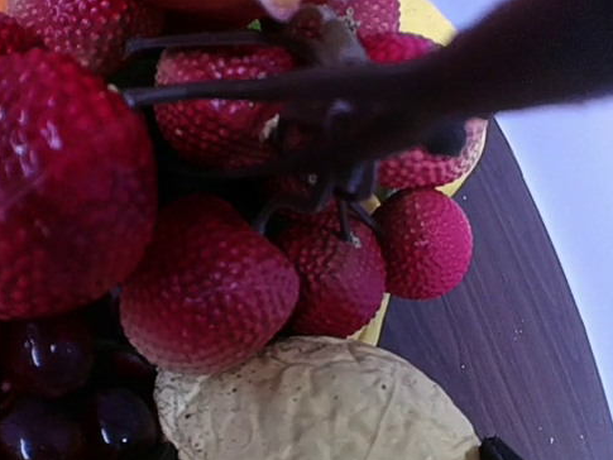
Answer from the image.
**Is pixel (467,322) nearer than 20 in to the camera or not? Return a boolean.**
True

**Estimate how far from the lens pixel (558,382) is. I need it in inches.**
15.7 in

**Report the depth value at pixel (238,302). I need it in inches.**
3.2 in

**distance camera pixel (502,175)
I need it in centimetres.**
43.4 cm

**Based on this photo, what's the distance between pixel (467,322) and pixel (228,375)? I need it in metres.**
0.297 m

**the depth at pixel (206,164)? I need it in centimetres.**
9.5 cm

